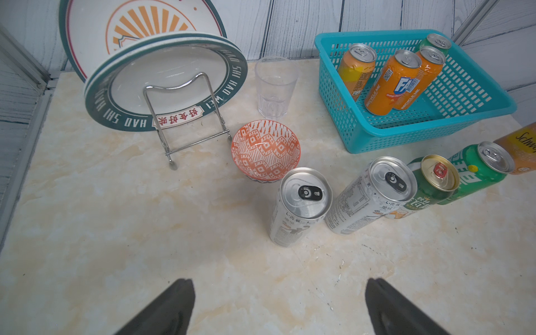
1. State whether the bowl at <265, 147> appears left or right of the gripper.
left
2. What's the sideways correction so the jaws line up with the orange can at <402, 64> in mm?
right: 238mm
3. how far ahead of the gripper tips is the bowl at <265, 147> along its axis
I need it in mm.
about 281mm
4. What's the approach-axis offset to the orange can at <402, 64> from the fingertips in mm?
about 337mm
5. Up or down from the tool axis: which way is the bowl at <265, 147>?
down
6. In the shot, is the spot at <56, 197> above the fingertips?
yes
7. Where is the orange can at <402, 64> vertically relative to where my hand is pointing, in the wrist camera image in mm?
up: 106mm
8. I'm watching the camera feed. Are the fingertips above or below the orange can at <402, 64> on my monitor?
below
